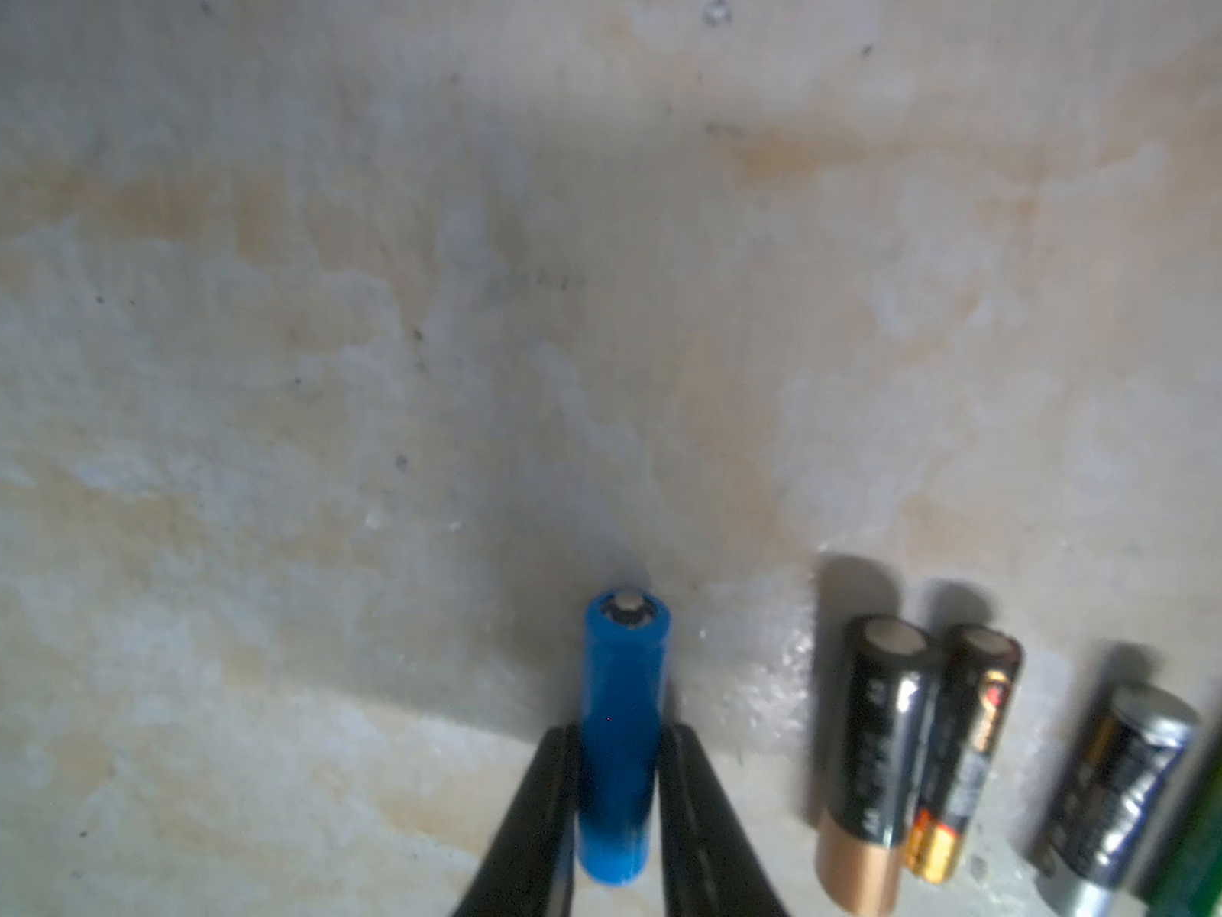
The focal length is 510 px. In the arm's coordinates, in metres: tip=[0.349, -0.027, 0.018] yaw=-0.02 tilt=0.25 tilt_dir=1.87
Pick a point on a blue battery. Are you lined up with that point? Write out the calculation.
Blue battery: pixel (623, 713)
Going straight down, the gripper lands at: (632, 749)
Gap right in the image ≈ 0.000 m
Gap up in the image ≈ 0.016 m
Image right, in the arm's axes = (cos(yaw), sin(yaw)) = (cos(-0.02), sin(-0.02)) = (1.000, -0.020)
Image up, in the arm's axes = (-sin(yaw), cos(yaw)) = (0.020, 1.000)
Move = gap right · image right + gap up · image up = 0.000 · (1.000, -0.020) + 0.016 · (0.020, 1.000) = (0.000, 0.016) m
Target = tip + move = (0.349, -0.027) + (0.000, 0.016) = (0.349, -0.011) m
Distance to move = √(0.000² + 0.016²) = 0.016 m
Lined up (within 0.02 m)? 0.016 < 0.02, so yes
